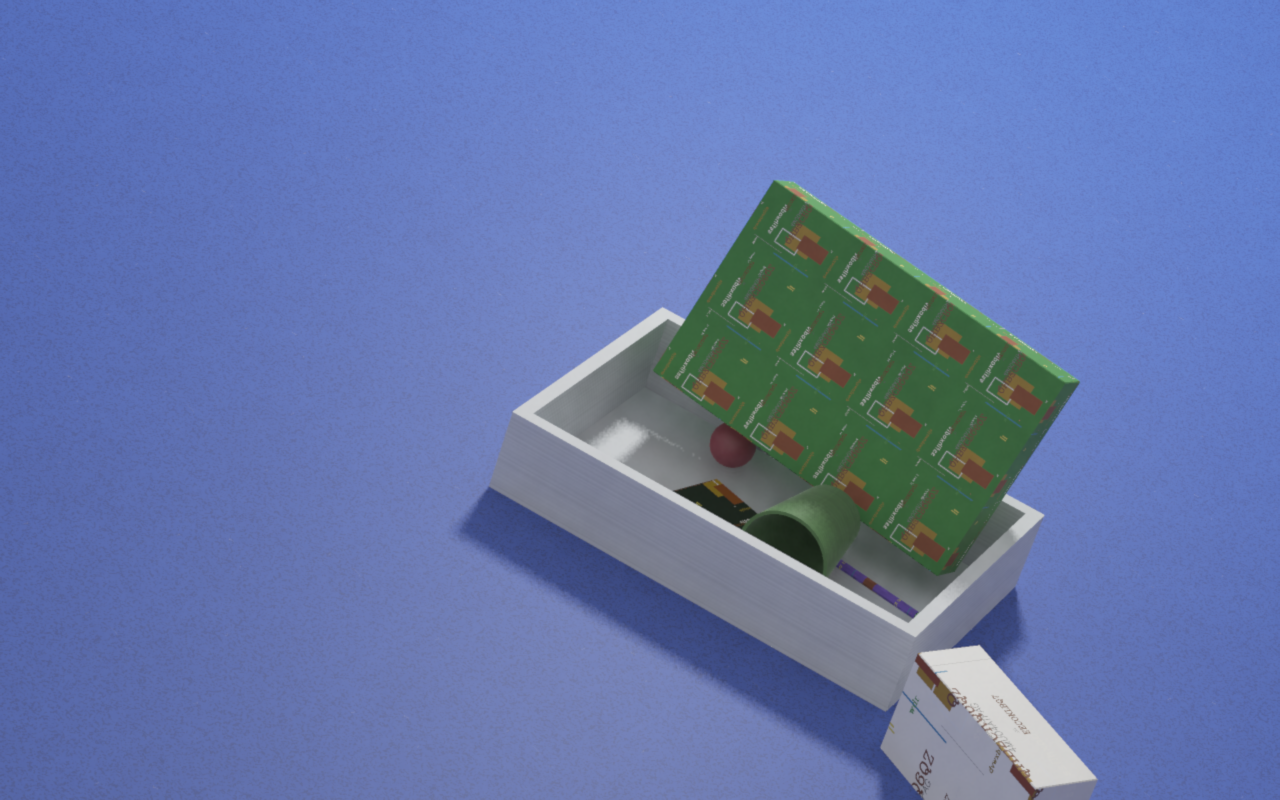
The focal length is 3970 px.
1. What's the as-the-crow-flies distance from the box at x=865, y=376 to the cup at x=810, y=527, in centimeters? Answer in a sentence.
distance from the box at x=865, y=376 to the cup at x=810, y=527 is roughly 17 cm
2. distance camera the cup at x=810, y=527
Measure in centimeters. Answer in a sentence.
In this image, the depth of the cup at x=810, y=527 is roughly 318 cm.
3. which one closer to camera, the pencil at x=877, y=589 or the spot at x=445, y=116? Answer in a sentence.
Between the pencil at x=877, y=589 and the spot at x=445, y=116, the one more in the foreground is the pencil at x=877, y=589.
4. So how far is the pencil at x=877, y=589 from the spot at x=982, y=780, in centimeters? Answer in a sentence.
In the real scene, the pencil at x=877, y=589 and the spot at x=982, y=780 are separated by 31 cm, point to point.
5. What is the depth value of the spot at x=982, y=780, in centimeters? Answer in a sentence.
In camera coordinates, the spot at x=982, y=780 has a depth of 299 cm.
